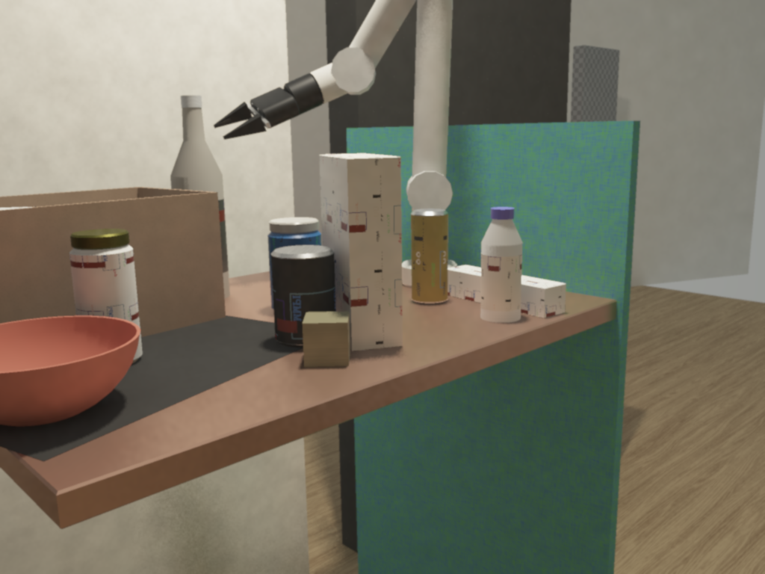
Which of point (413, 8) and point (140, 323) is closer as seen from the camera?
point (140, 323)

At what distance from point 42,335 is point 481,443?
31.26 inches

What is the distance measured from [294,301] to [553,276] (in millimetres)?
471

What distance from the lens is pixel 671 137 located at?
504.1 cm

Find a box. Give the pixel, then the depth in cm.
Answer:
(365,244), 78.7 cm

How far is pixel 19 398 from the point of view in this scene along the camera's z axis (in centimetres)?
56.4

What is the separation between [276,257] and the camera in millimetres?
810

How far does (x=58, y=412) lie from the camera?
1.952 ft

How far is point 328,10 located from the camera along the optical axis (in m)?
1.669

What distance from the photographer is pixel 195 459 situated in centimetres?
57.1

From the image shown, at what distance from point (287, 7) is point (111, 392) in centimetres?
367.4

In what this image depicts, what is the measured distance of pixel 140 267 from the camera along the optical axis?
0.867m

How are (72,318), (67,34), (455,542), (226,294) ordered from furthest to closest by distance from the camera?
(455,542)
(67,34)
(226,294)
(72,318)

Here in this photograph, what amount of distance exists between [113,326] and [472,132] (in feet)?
2.266

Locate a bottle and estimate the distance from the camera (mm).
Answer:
(501,268), 905 mm

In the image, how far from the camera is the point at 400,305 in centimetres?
81.2

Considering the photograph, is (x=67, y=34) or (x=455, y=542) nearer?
(x=67, y=34)

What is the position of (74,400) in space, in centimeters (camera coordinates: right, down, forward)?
(-25.8, 9.5, 59.4)

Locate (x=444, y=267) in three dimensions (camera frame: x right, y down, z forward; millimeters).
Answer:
(89, -27, 1015)
